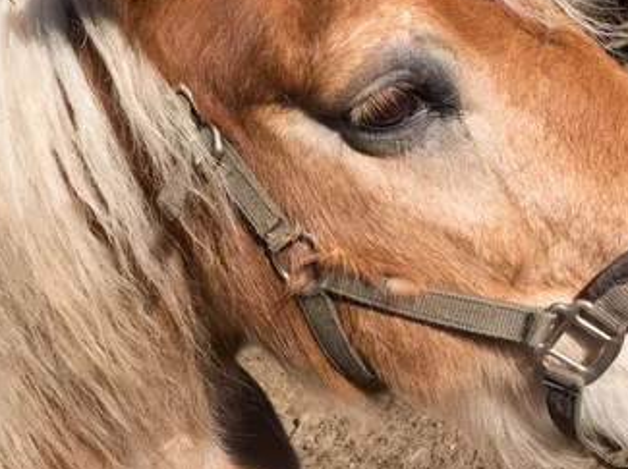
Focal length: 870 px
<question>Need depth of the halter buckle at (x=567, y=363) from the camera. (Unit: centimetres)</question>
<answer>60.1 centimetres from the camera.</answer>
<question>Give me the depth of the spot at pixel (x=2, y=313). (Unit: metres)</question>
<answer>Looks like 0.638 metres.</answer>
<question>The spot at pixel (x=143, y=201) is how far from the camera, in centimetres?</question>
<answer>Looks like 63.1 centimetres.</answer>
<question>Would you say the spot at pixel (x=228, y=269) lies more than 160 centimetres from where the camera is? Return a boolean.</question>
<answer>false</answer>
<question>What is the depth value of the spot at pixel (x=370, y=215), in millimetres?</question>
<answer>Roughly 604 millimetres from the viewpoint.</answer>
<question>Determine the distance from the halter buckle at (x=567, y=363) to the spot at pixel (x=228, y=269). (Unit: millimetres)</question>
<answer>249 millimetres</answer>
